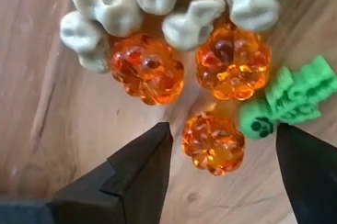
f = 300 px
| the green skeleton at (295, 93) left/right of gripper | right |
